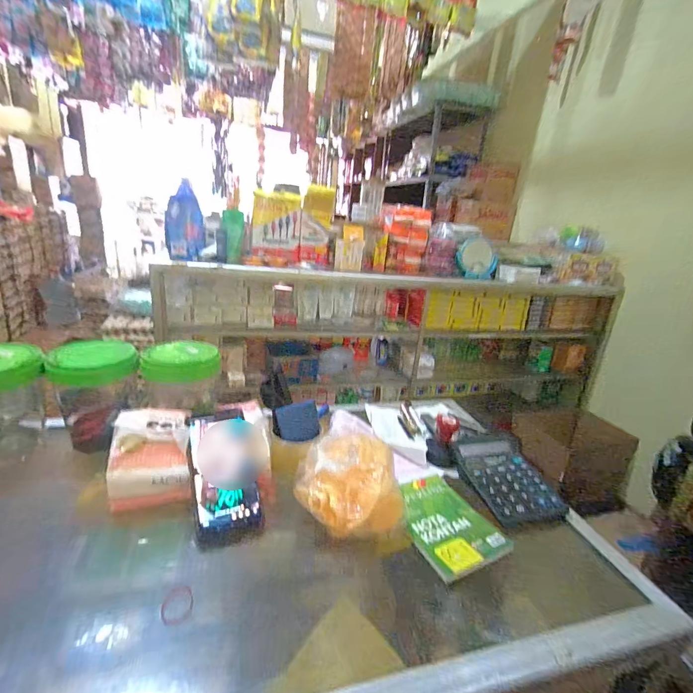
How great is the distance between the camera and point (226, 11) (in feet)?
4.500

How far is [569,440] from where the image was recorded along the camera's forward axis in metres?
1.699

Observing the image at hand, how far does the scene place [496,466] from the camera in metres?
0.557

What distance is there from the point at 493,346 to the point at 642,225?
2.438ft

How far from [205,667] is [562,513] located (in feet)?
1.779

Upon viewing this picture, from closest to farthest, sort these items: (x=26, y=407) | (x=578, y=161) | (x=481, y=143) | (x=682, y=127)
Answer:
(x=26, y=407) → (x=682, y=127) → (x=578, y=161) → (x=481, y=143)

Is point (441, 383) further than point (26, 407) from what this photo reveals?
Yes

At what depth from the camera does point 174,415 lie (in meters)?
0.493

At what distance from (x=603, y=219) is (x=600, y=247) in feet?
0.710

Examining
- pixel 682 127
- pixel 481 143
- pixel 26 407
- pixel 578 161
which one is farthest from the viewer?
pixel 481 143

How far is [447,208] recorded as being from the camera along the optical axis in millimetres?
2302

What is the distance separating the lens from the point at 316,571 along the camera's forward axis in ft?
2.022

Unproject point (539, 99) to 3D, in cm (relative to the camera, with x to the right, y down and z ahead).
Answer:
(103.3, -132.6, 197.0)

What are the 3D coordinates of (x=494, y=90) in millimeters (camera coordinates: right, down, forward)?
(869, -1506, 2159)

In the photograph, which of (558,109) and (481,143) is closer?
(558,109)

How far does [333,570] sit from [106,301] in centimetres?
230.7

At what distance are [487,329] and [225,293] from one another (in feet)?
3.643

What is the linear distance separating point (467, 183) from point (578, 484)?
68.38 inches

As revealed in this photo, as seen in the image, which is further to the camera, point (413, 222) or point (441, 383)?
point (441, 383)

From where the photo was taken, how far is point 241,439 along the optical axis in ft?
1.631

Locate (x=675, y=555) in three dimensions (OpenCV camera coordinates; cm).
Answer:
(90.7, 57.6, 101.3)

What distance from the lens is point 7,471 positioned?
515 mm

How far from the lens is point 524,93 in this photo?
2.036m
